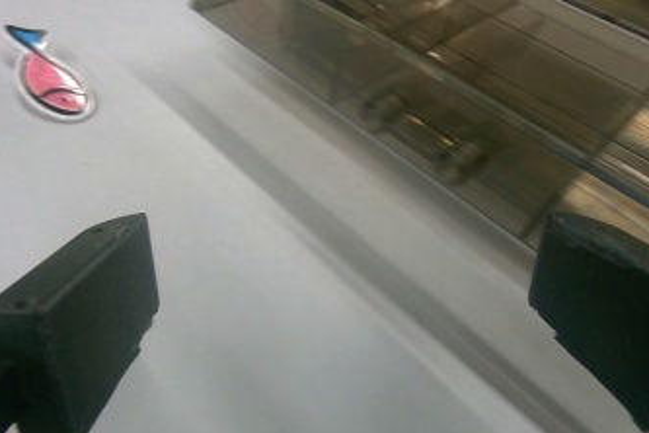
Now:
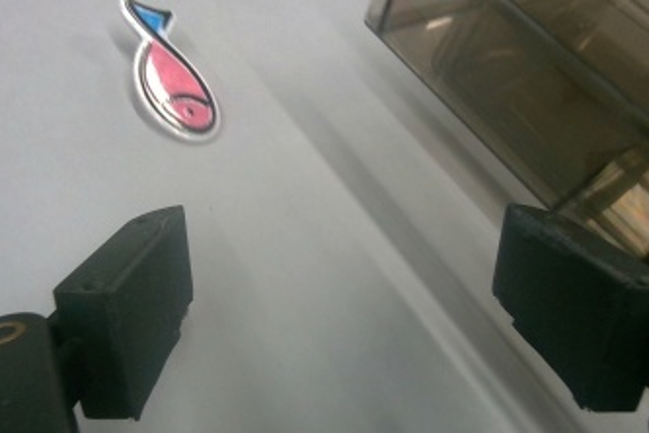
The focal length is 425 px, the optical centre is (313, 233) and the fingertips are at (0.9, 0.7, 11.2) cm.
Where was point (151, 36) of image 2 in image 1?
[28, 49]
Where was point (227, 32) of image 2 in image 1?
[100, 42]
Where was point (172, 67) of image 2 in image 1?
[48, 70]
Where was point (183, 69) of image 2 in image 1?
[58, 71]
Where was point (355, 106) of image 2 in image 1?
[215, 81]
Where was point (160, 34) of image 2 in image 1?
[37, 47]
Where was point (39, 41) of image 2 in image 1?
out of view
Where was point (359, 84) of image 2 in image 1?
[220, 66]
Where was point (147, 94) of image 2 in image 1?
[28, 92]
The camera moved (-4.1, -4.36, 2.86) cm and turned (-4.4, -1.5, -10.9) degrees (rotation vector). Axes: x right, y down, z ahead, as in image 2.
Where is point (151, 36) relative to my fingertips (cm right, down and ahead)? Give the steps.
Same point in image 1: (28, 49)
Lens distortion: small
With the camera's turn undone = (28, 49) rotated by (4.4, 1.5, 10.9) degrees = (76, -39)
Shift in x = 76 - 151 = -75 px
Pixels from centre = 76 - 313 = -237 px
Depth = (focal length * move right - pixels from centre * move ahead) / shift = (425 * (-4.1) - (-237) * 2.86) / (-75) = (-1742.5 - (-677.82)) / (-75) = -1064.68 / (-75) = 14.2 cm
Right of the camera = (x - centre x) * depth / focal length = (151 - 313) * 14.2 / 425 = -5.4 cm
Down from the camera = (y - centre y) * depth / focal length = (36 - 233) * 14.2 / 425 = -6.6 cm
Offset = (right, down, depth) - fingertips = (-5.4, -6.6, 14.2) - (0.9, 0.7, 11.2) = (-6.3, -7.3, 3.0) cm
Between the fingers? no
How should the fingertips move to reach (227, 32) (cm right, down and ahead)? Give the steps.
Same point in image 1: (100, 42)
Lens distortion: small
With the camera's turn undone = (100, 42) rotated by (4.4, 1.5, 10.9) degrees = (149, -34)
Shift in x = 149 - 227 = -78 px
Pixels from centre = 149 - 313 = -164 px
Depth = (focal length * move right - pixels from centre * move ahead) / shift = (425 * (-4.1) - (-164) * 2.86) / (-78) = (-1742.5 - (-469.04)) / (-78) = -1273.46 / (-78) = 16.3 cm
Right of the camera = (x - centre x) * depth / focal length = (227 - 313) * 16.3 / 425 = -3.3 cm
Down from the camera = (y - centre y) * depth / focal length = (32 - 233) * 16.3 / 425 = -7.7 cm
Offset = (right, down, depth) - fingertips = (-3.3, -7.7, 16.3) - (0.9, 0.7, 11.2) = (-4.2, -8.4, 5.1) cm
Between the fingers? no
